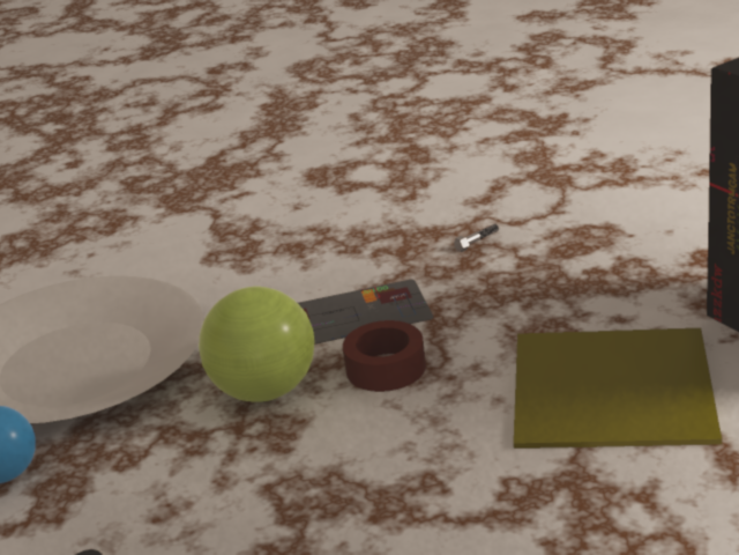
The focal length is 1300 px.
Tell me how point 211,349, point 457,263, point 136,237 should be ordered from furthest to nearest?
point 136,237
point 457,263
point 211,349

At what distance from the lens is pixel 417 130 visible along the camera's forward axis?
108.3 cm

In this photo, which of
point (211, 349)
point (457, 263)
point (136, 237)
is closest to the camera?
point (211, 349)

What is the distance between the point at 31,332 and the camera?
0.849 meters

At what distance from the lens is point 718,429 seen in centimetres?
68.2

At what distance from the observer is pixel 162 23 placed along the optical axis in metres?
1.414

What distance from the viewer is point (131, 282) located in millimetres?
871

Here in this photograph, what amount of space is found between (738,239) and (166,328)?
355mm

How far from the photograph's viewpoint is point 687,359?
2.434ft

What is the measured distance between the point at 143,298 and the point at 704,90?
0.517m

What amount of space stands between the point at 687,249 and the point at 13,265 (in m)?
0.480

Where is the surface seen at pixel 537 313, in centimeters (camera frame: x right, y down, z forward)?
(10.5, 2.3, 81.0)

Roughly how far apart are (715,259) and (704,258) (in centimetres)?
8.8

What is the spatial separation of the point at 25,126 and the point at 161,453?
0.557 metres

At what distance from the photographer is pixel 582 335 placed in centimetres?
77.6

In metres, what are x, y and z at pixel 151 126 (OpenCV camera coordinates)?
(-0.194, -0.134, 1.156)

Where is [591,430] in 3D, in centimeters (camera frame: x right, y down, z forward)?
(11.9, 8.2, 69.4)

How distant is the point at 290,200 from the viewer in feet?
3.256

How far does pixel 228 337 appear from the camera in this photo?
28.47 inches

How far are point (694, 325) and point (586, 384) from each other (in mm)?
92

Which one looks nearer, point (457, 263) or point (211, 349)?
point (211, 349)

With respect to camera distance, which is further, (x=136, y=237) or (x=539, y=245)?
(x=136, y=237)
